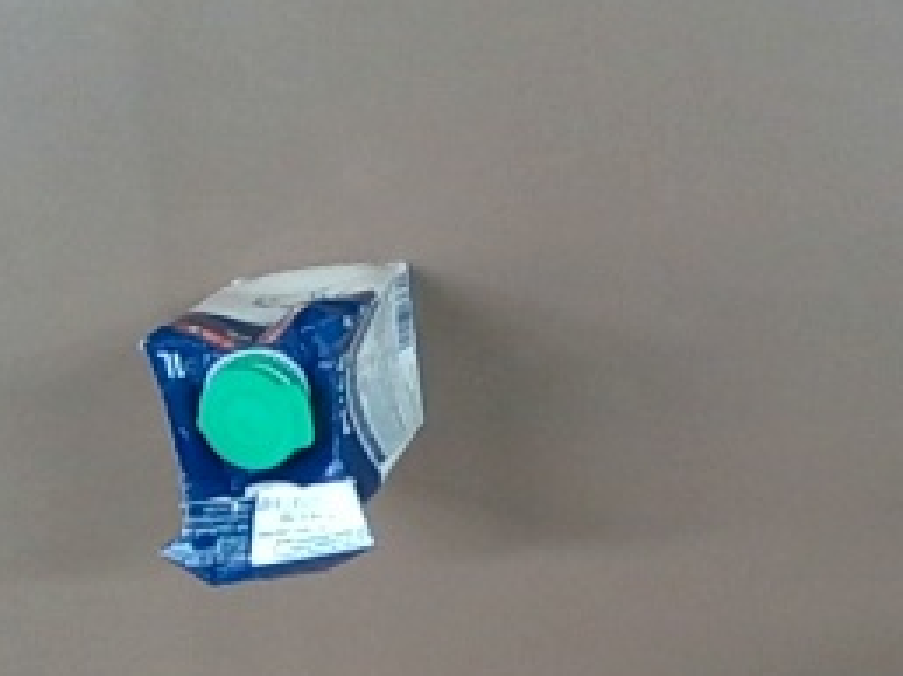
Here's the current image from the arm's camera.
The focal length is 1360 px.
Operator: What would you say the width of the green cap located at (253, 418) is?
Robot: 32 mm.
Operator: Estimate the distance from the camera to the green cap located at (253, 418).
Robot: 390 mm.
